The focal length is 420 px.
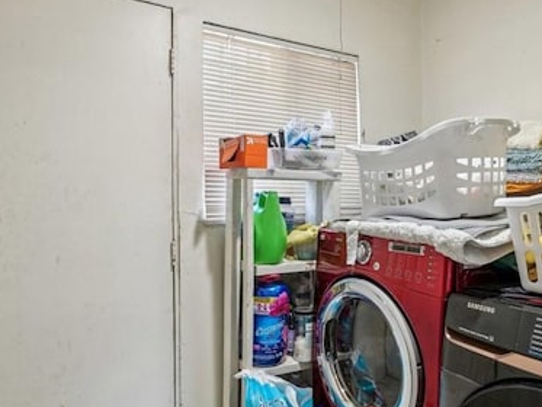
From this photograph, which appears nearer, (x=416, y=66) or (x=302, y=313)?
(x=302, y=313)

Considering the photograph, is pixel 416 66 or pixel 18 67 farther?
pixel 416 66

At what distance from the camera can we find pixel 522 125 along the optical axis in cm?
177

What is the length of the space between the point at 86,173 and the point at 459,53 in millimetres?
2055

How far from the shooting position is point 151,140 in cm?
184

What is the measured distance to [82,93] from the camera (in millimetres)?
1723

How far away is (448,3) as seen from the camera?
243cm

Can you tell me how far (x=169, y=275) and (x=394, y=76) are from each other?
1715mm

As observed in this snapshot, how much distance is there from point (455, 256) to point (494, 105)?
55.6 inches

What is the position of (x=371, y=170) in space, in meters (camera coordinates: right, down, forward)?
(0.39, -0.13, 1.62)

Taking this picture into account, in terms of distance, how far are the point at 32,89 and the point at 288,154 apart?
39.5 inches

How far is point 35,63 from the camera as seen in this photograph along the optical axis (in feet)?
5.42

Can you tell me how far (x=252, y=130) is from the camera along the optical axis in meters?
2.09

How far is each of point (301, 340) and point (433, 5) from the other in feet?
6.94

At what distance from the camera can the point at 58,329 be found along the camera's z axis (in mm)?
1672

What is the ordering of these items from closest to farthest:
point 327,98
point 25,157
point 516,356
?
1. point 516,356
2. point 25,157
3. point 327,98

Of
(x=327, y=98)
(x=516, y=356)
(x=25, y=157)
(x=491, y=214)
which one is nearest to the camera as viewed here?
(x=516, y=356)

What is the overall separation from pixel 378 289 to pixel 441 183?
409 millimetres

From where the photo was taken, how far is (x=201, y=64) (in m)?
1.94

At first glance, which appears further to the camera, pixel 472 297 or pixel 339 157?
pixel 339 157

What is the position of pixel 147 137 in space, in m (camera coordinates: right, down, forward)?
(-0.52, -0.28, 1.83)

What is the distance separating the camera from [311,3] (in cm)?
222

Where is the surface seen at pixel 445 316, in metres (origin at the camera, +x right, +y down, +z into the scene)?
(0.49, 0.32, 1.15)
